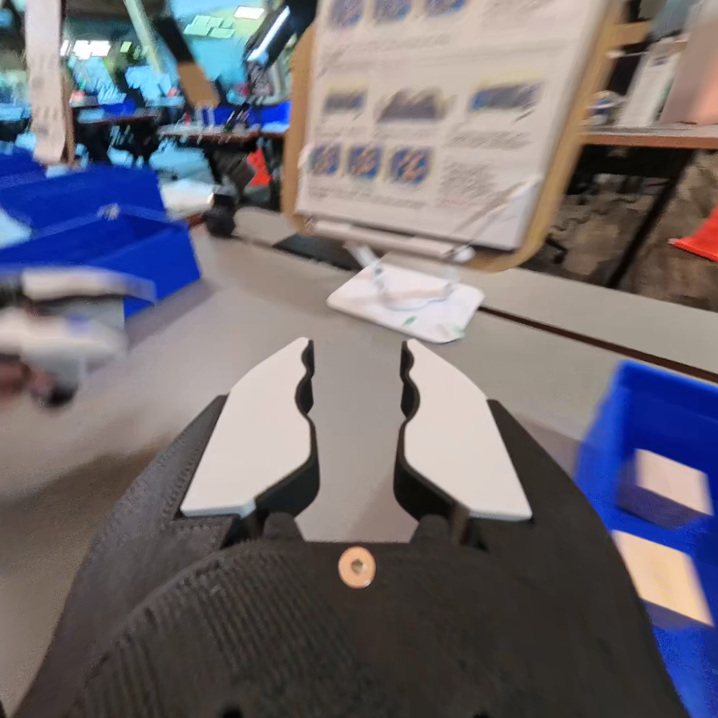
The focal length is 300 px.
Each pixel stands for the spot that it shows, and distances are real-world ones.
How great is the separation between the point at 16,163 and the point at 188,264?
3.806 ft

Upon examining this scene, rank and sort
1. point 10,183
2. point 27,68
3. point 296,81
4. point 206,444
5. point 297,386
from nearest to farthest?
point 206,444 → point 297,386 → point 296,81 → point 10,183 → point 27,68

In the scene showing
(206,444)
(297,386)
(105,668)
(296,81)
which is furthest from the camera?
(296,81)

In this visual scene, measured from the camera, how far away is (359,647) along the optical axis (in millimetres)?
42

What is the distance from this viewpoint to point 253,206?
9.766 feet

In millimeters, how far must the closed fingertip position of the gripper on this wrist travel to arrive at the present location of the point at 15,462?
412

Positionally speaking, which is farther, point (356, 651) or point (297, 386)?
point (297, 386)

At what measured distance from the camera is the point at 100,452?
12.60 inches

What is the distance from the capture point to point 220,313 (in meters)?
0.503

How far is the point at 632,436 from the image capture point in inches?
10.76

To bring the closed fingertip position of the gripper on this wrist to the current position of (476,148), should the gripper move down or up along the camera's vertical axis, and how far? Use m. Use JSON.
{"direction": "up", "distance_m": 0.200}

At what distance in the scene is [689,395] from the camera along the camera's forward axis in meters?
0.233

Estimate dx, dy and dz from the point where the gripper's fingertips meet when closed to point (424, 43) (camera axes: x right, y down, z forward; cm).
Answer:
(6.6, -30.8, 15.5)

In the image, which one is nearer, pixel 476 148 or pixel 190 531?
pixel 190 531

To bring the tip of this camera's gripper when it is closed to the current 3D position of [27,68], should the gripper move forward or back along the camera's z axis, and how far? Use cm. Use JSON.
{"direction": "forward", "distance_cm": 79.0}

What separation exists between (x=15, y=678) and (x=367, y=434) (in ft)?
0.972

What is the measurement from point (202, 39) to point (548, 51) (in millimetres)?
7091

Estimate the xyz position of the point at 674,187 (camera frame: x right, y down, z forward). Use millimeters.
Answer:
(1399, -760, 1336)

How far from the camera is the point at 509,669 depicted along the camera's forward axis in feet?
0.133

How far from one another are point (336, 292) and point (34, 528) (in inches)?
17.68

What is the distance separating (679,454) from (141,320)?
693 millimetres

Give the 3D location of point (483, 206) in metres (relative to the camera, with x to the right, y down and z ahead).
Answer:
(0.126, -0.155, 0.306)

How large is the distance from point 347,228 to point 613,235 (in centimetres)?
286.6

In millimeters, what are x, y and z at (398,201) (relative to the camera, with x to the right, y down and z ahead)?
(45, -180, 343)

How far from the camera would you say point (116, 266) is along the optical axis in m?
0.455

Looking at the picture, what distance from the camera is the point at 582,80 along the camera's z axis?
0.252m

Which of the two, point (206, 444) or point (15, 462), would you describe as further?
point (15, 462)
